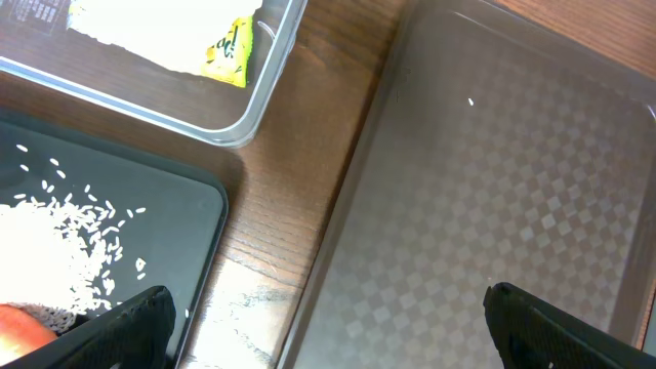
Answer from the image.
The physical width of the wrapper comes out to 2.8 cm.
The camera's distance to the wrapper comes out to 24.2 cm.
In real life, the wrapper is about 4.2 cm long.
